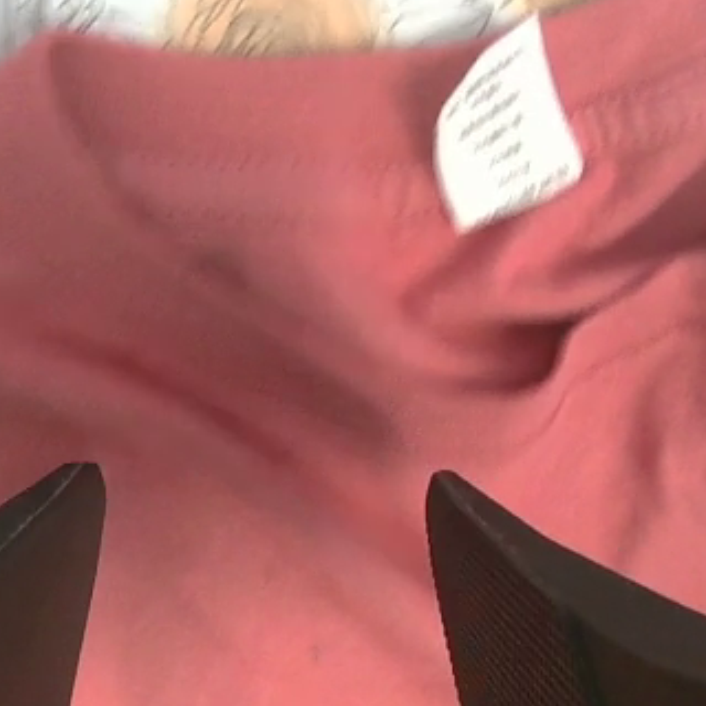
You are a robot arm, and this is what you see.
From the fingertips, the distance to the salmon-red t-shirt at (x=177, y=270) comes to 3.9 cm.
